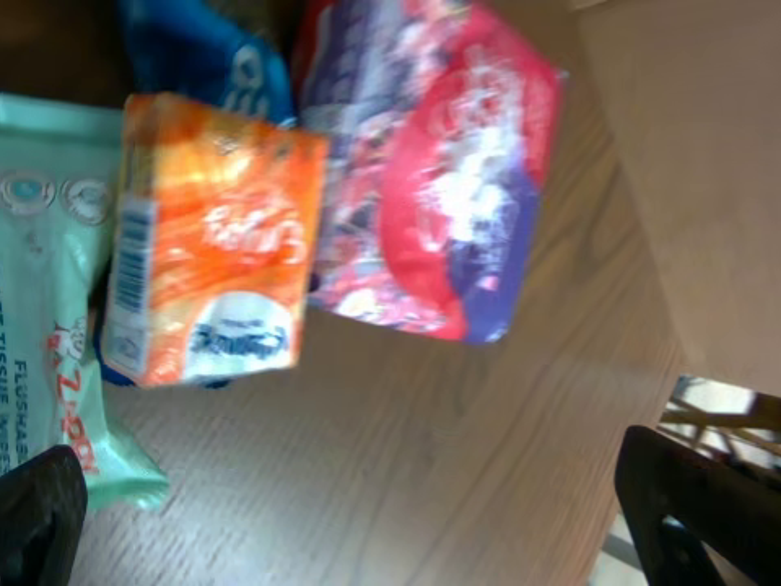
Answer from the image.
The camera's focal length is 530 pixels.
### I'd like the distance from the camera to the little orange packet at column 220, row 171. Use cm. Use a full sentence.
Looking through the camera, the little orange packet at column 220, row 171 is about 13.5 cm away.

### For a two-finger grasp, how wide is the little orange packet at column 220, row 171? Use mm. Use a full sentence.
A gripper closing on the little orange packet at column 220, row 171 needs an opening of about 54 mm.

